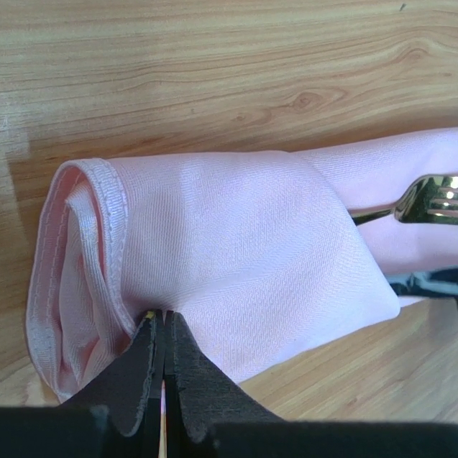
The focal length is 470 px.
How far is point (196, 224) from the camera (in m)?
0.133
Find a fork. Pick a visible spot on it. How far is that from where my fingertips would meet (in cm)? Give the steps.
Where the fingertips would meet: at (164, 323), depth ≈ 14.9 cm
Fork: at (433, 193), depth ≈ 20.0 cm
Ahead = object depth - fingertip depth = 20.0 - 14.9 = 5.1 cm
Right of the fingertips ≈ 11.6 cm
Down from the fingertips ≈ -4.9 cm
Total distance = √(ahead² + right² + down²) = √(5.1² + 11.6² + (-4.9)²) = 13.6 cm
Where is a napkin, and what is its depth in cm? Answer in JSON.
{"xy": [213, 236], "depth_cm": 13.7}
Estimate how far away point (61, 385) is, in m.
0.140
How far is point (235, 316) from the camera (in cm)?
15.3
